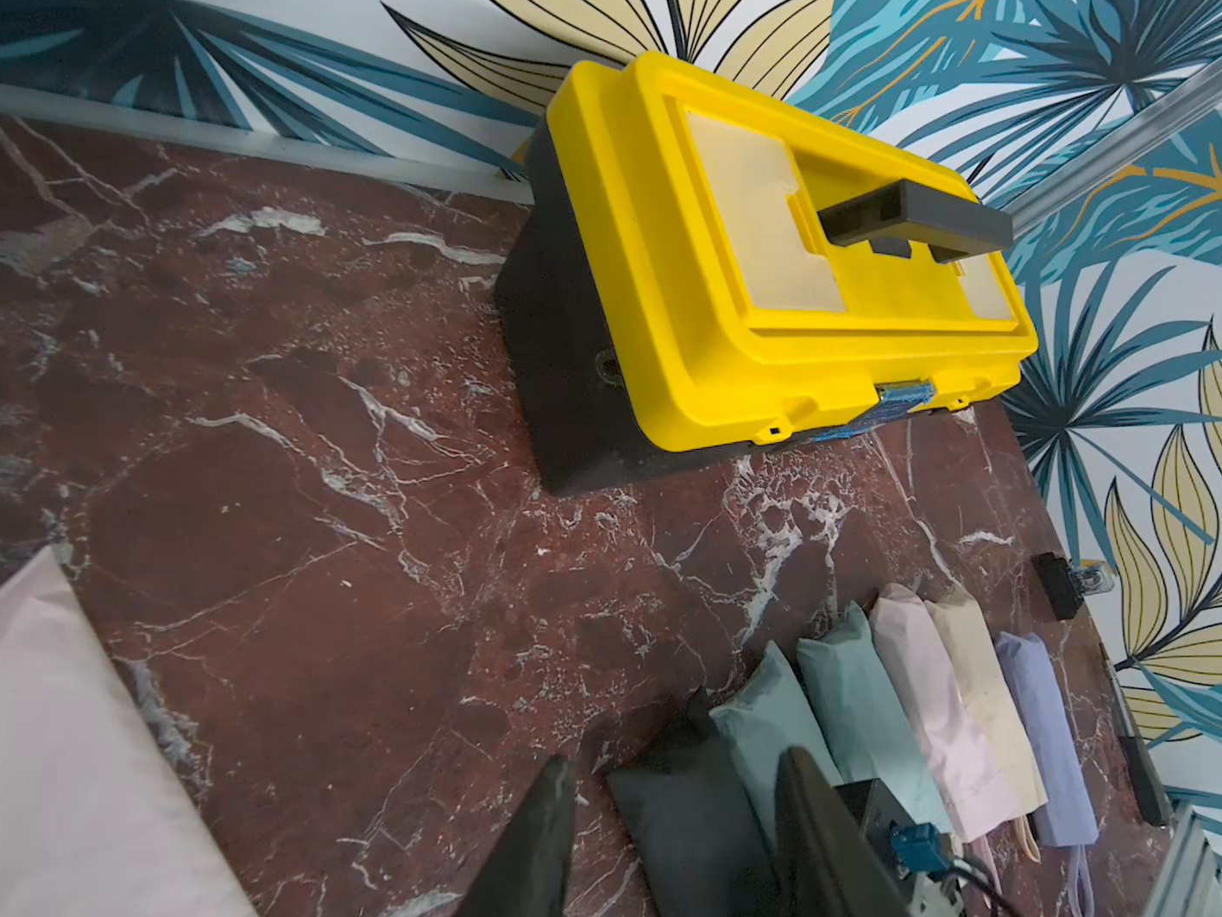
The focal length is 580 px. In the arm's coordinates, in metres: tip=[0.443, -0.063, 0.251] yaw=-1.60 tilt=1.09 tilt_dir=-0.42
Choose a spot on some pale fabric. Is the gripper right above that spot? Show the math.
Pale fabric: at (31, 843)
Spot straight below the gripper: (376, 775)
Gap right in the picture ≈ -0.105 m
Gap up in the picture ≈ -0.018 m
Picture right, in the arm's axes = (cos(yaw), sin(yaw)) = (cos(-1.60), sin(-1.60)) = (-0.029, -1.000)
Picture up, in the arm's axes = (-sin(yaw), cos(yaw)) = (1.000, -0.029)
Move = gap right · picture right + gap up · picture up = -0.105 · (-0.029, -1.000) + (-0.018) · (1.000, -0.029) = (-0.015, 0.106) m
Goal = tip + move = (0.443, -0.063) + (-0.015, 0.106) = (0.428, 0.043) m
Distance to move = √((-0.015)² + 0.106²) = 0.107 m
Lined up (within 0.02 m)? 0.107 ≥ 0.02, so no
